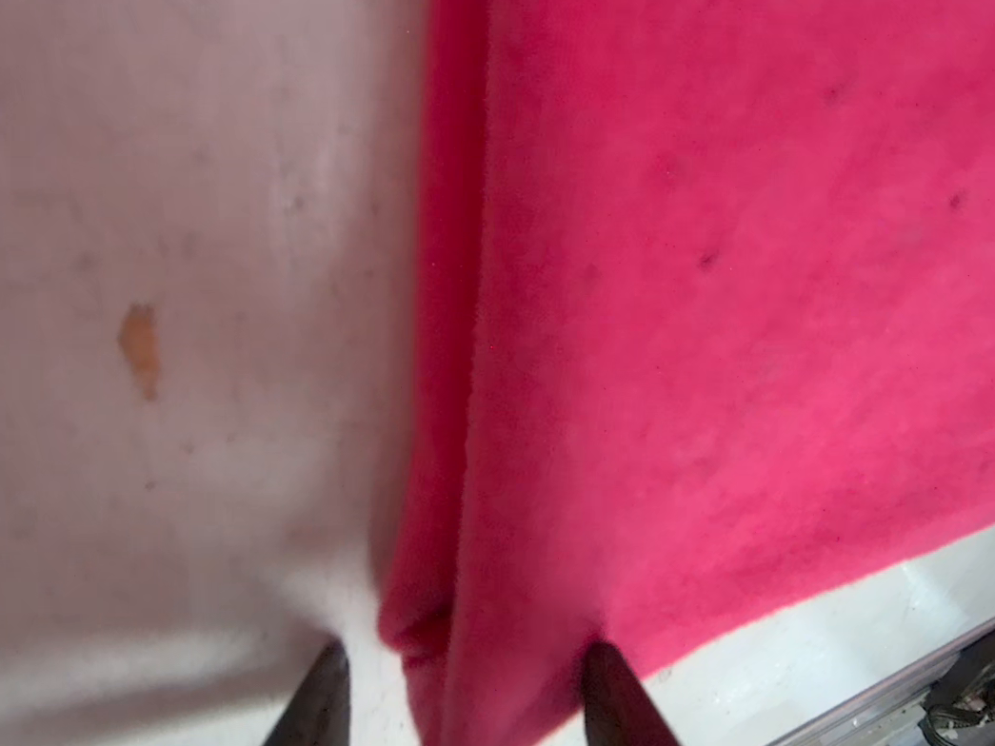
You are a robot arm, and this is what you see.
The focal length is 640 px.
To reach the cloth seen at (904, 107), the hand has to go right.
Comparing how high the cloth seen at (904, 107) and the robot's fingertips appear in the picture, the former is higher.
